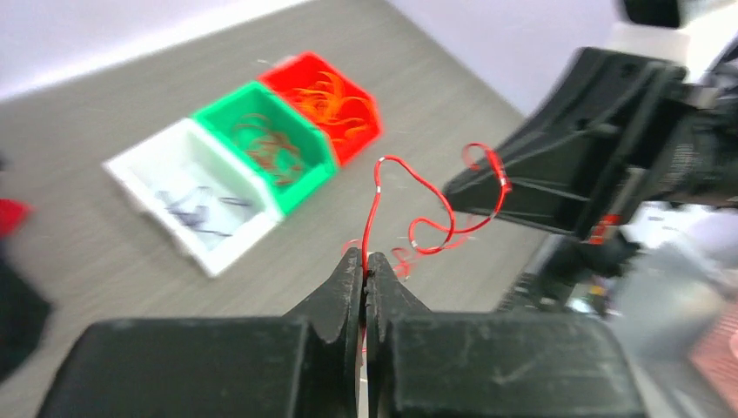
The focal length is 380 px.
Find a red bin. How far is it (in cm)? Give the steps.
Location: (305, 82)
Edges: (288, 60), (367, 144)
Size in pixels = √((367 - 288)² + (144 - 60)²) = 115 px
True size ≈ 18.6 cm
Distance from the camera = focal length × true size / size in pixels = 380 × 18.6 / 115 = 61.5 cm
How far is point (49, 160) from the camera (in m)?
0.507
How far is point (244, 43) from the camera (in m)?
0.713
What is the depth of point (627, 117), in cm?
19.2
